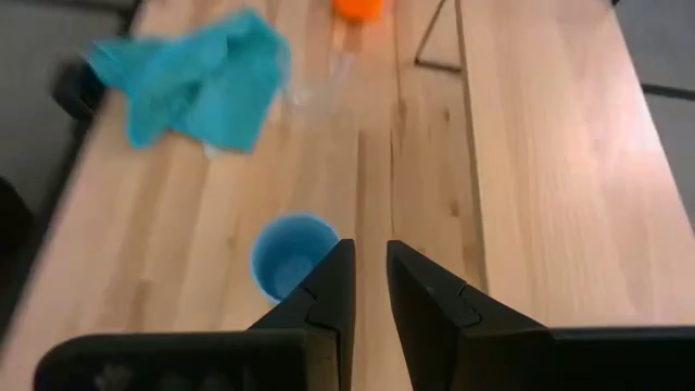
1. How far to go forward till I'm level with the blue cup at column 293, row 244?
207 millimetres
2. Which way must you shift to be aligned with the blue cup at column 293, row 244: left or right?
left
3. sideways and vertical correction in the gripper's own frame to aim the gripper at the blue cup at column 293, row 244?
left by 61 millimetres; down by 110 millimetres
